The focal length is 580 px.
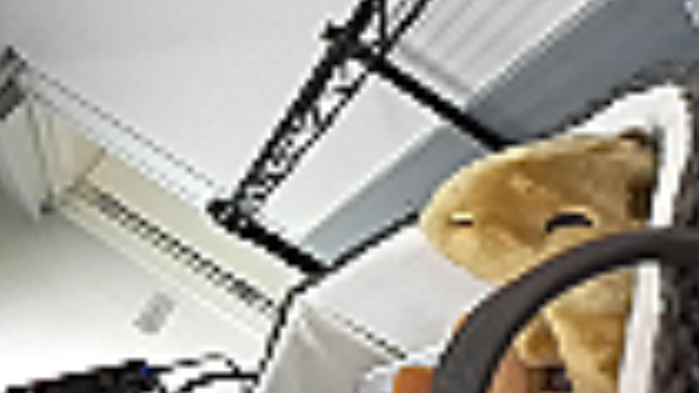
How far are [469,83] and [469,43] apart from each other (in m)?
0.073

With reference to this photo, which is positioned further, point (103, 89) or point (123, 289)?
point (123, 289)

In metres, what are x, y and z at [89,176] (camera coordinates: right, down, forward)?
(-1.160, -0.089, 2.567)

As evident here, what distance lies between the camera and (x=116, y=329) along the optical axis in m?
2.513

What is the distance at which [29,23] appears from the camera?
51.94 inches

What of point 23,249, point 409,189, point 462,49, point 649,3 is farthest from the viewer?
point 23,249

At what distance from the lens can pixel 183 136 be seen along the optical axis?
1.440 m

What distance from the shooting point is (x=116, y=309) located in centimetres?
254.4

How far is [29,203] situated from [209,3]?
172.2cm

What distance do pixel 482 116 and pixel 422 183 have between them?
246mm

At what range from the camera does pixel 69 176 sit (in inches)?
95.39

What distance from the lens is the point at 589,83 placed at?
27.93 inches

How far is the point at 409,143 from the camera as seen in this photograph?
40.15 inches

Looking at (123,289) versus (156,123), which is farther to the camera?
(123,289)

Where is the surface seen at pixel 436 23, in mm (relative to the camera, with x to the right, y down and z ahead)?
(118, -236, 796)

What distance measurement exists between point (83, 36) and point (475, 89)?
2.926 ft

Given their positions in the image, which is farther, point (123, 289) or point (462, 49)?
point (123, 289)

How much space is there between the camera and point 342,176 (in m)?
1.209

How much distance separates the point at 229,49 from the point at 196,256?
176.1cm

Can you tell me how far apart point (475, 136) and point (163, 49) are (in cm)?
67.5

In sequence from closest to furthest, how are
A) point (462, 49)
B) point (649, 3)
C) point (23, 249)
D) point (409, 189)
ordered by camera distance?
point (649, 3) < point (462, 49) < point (409, 189) < point (23, 249)

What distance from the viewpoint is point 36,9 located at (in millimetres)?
1260

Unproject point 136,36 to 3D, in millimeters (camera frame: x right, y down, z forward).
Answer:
(-430, -323, 1164)
